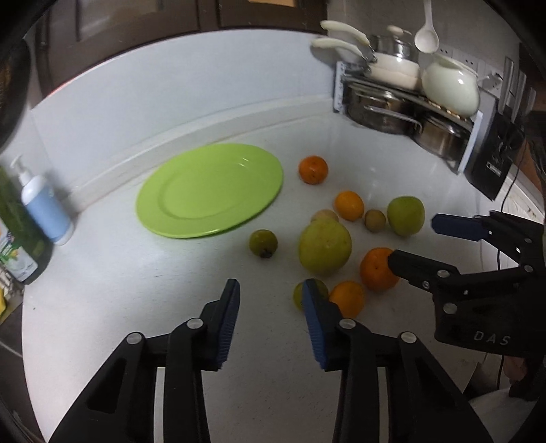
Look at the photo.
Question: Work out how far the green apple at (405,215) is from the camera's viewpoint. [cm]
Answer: 19.9 cm, roughly.

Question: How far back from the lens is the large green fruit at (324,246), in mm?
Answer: Roughly 170 mm from the viewpoint.

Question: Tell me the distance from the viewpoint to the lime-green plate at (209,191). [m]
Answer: That's 0.286 m.

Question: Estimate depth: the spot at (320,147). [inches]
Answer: That's 14.8 in.

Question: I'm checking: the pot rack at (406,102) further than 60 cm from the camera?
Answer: Nope

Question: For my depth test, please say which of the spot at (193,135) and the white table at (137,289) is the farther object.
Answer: My answer is the spot at (193,135).

